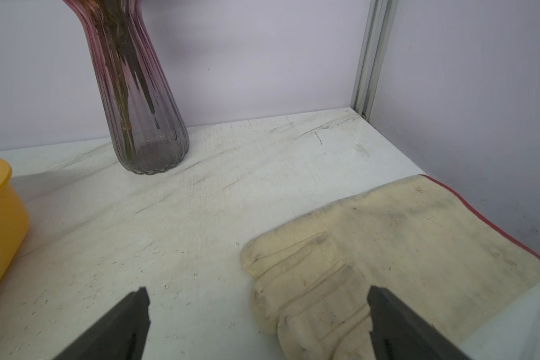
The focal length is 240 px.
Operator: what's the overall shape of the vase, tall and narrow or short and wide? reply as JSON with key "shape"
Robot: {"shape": "tall and narrow"}
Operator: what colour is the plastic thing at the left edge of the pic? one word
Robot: Yellow
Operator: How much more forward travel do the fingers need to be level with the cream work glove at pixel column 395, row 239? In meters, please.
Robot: 0.116 m
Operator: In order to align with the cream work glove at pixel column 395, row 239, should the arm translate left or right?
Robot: right
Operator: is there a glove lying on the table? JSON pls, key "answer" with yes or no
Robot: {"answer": "yes"}
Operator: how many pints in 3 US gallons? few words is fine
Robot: 24 US pints
